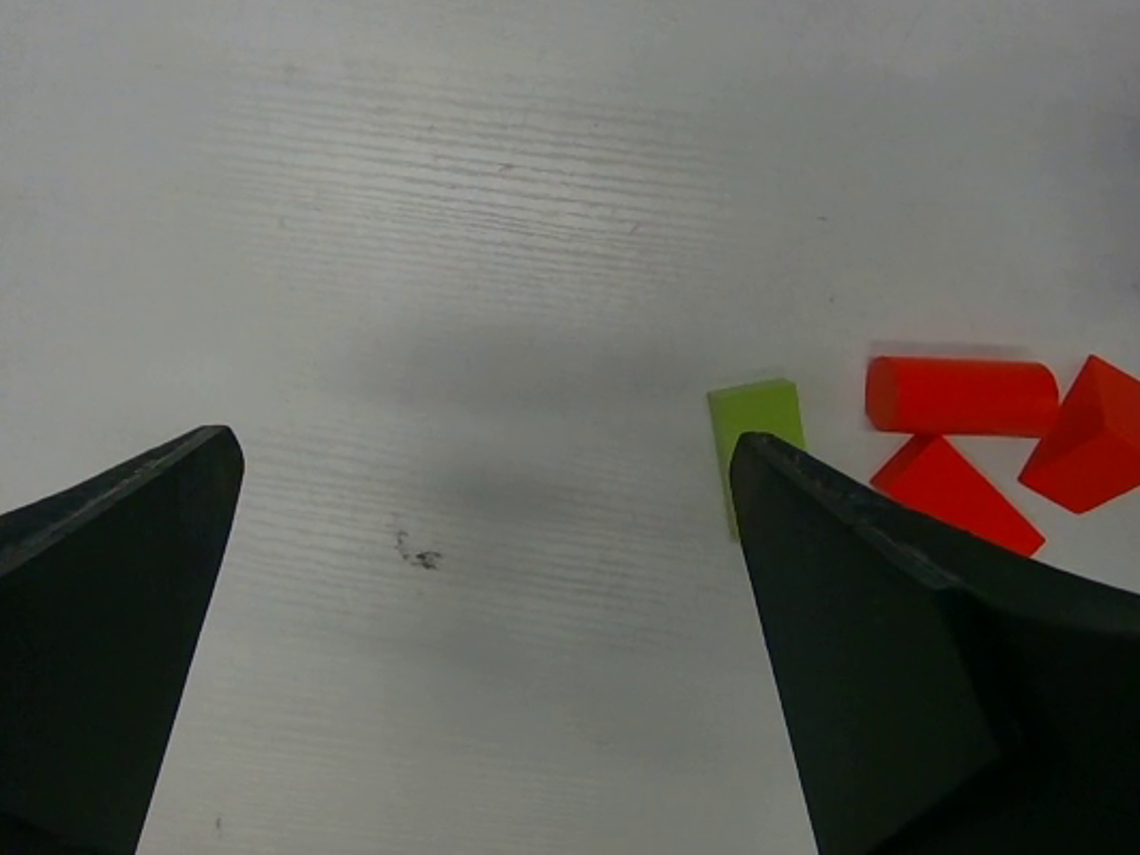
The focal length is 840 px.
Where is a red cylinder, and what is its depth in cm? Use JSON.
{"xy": [917, 394], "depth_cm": 25.1}
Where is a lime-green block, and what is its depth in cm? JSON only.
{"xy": [765, 404], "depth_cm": 26.1}
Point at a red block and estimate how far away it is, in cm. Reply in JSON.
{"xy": [1104, 447], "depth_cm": 25.3}
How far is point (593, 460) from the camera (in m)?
0.273
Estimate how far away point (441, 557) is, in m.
0.275
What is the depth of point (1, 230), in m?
0.269
